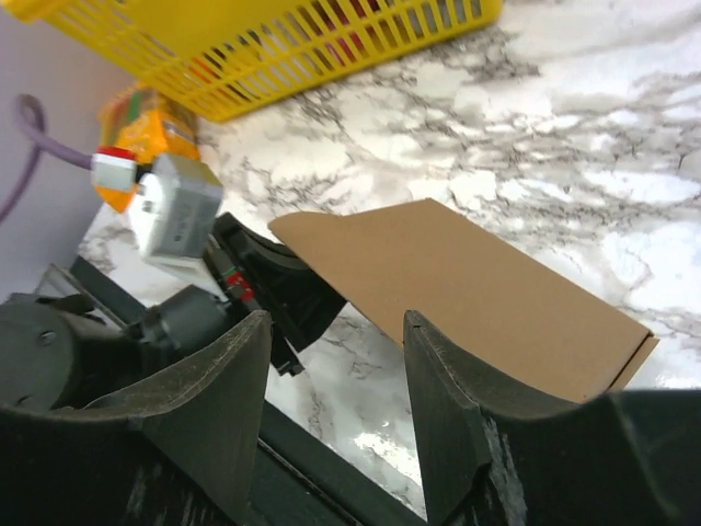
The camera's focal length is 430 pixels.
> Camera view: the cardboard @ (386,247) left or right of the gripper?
It's right for the cardboard @ (386,247).
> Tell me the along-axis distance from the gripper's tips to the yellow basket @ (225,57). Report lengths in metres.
Approximately 0.393 metres.
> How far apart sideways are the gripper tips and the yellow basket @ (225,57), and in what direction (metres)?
Roughly 0.131 metres left for the yellow basket @ (225,57).
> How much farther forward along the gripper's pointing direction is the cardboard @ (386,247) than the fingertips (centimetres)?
About 10.6 centimetres, forward only.
